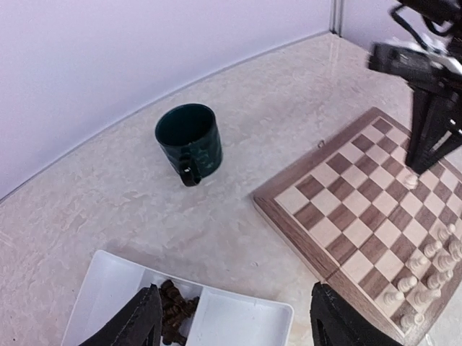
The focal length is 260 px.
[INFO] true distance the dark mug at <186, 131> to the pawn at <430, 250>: 39.4cm
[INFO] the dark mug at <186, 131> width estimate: 7.8cm
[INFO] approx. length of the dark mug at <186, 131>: 11.5cm
